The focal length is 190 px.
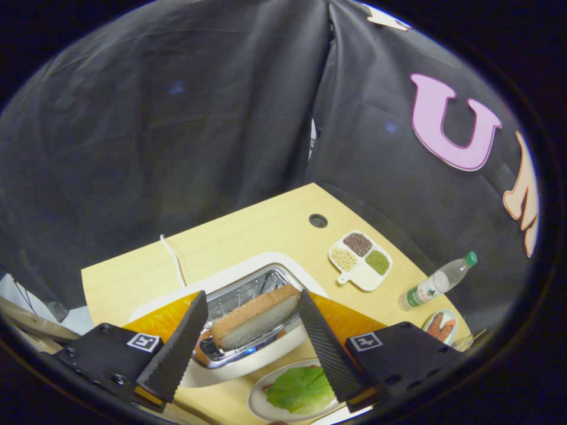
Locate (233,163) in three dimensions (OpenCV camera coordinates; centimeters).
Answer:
(-17.0, -19.7, 64.0)

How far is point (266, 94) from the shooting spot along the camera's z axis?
1.658ft

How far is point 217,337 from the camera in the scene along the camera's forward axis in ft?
0.374

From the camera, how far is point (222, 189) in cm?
68.4

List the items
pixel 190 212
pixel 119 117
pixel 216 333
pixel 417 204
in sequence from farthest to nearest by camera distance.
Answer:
pixel 190 212, pixel 417 204, pixel 119 117, pixel 216 333

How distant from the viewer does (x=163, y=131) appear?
1.393 ft

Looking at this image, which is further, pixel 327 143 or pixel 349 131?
pixel 327 143

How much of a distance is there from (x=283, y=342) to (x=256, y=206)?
0.445 m

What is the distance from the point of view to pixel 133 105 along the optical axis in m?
0.309

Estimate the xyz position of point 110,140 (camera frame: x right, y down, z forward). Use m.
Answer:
(-0.456, -0.236, 0.327)

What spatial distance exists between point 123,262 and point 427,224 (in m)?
0.857

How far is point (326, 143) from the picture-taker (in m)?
0.640

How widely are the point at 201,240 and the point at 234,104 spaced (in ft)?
1.517

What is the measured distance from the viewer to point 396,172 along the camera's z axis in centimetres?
51.9

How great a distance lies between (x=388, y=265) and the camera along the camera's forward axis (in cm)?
43.3

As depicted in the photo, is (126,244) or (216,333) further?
(126,244)

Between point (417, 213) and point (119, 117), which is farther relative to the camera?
point (417, 213)

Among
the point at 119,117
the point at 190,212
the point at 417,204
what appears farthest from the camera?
the point at 190,212

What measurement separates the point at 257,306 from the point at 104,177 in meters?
0.596

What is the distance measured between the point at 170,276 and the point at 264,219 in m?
0.288

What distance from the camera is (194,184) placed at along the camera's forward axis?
0.605 m

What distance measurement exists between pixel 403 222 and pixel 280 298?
60.1cm

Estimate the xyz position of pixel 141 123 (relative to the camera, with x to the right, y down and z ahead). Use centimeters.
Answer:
(-37.2, -28.7, 36.5)
